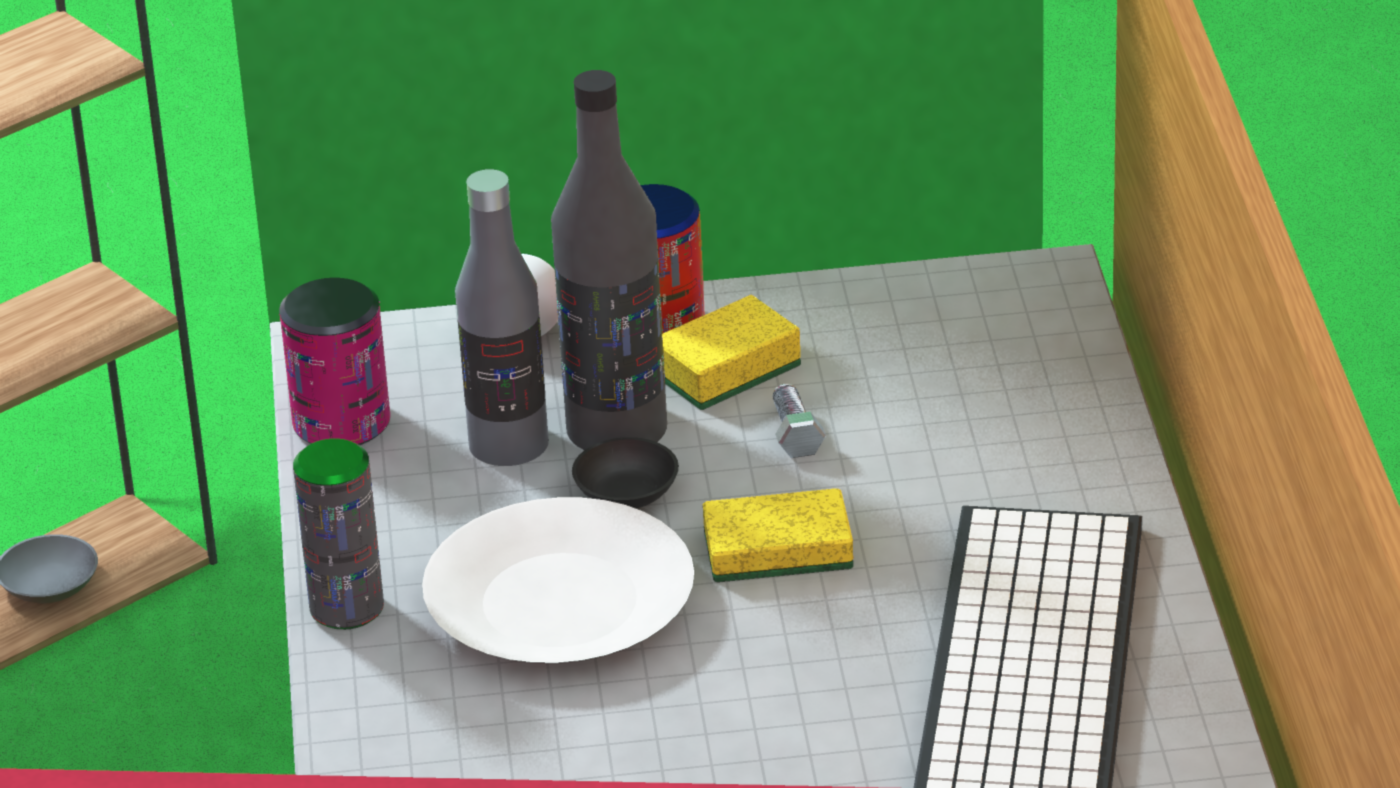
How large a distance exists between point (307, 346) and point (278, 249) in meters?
0.510

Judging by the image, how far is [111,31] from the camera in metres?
5.566

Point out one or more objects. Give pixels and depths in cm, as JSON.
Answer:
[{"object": "sponge", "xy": [777, 535], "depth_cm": 315.7}, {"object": "bolt", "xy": [796, 424], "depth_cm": 326.1}]

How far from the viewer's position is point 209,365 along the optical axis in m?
4.946

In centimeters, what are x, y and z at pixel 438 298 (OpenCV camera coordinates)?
(-22.4, -8.2, 380.1)

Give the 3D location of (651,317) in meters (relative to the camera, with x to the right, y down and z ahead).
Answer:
(-0.035, -0.056, 3.240)

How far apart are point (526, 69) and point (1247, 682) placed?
90.3 centimetres

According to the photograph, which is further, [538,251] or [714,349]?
[538,251]

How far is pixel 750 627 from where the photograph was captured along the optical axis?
3114mm

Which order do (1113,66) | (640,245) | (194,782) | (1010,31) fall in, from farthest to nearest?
(1113,66) → (1010,31) → (640,245) → (194,782)

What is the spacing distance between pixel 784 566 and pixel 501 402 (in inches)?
10.06

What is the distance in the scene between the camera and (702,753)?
3003 mm

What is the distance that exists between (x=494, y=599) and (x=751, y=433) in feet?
0.888

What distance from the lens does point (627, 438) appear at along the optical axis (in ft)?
10.721

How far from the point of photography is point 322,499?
306.2 cm

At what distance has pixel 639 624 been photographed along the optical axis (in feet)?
10.186

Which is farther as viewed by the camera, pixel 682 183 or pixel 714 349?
pixel 682 183

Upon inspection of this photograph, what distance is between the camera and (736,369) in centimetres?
333.5
